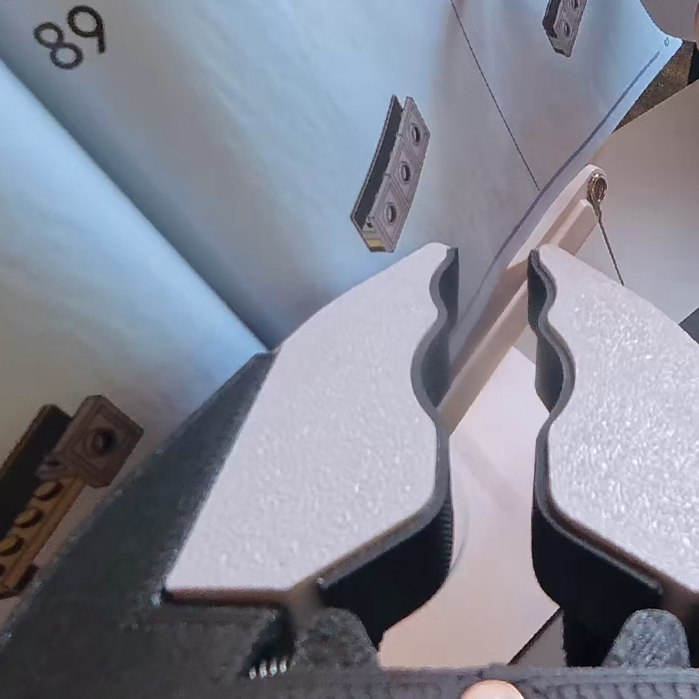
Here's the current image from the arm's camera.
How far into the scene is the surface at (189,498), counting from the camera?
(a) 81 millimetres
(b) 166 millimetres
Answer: (a) 81 millimetres
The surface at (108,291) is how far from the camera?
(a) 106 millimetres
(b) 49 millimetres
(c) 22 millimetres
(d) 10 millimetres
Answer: (a) 106 millimetres
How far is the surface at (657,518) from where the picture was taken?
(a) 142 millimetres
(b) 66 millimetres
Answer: (b) 66 millimetres
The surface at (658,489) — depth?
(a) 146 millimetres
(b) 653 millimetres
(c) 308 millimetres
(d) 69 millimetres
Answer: (d) 69 millimetres
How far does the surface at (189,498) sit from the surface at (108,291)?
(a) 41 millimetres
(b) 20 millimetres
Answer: (a) 41 millimetres
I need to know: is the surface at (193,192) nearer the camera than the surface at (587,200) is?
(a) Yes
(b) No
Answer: (a) Yes
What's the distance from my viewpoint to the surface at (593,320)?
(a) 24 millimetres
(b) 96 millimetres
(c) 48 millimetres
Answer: (b) 96 millimetres
